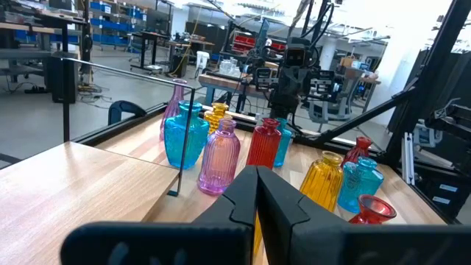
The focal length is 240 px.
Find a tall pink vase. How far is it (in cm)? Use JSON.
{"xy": [223, 143], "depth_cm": 39.1}
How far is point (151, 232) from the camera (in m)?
0.03
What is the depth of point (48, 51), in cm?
318.4
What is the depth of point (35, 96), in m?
3.01
